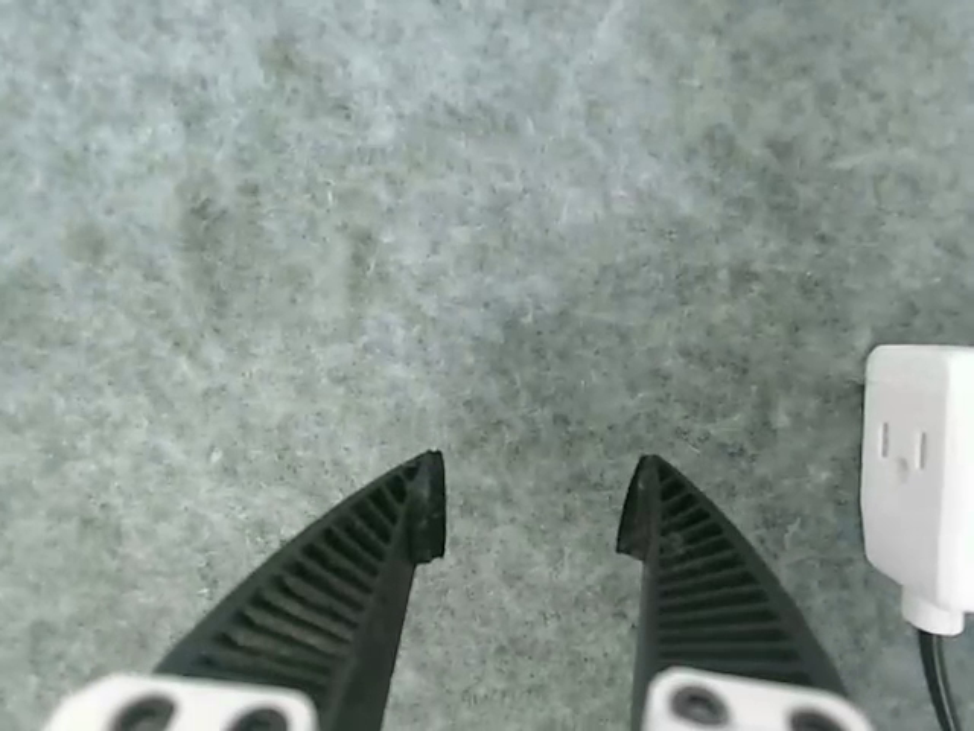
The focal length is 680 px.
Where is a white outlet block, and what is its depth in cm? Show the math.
Pixel: (921, 474)
Edges: (916, 344), (916, 628)
Apparent span = 628 − 344 = 284 px
Actual span ≈ 5.7 cm
Distance from the camera = focal length × actual span ÷ apparent span = 680 × 5.7 ÷ 284 = 13.6 cm
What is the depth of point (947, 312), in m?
0.154
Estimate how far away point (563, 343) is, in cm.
15.2
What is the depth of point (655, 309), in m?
0.152
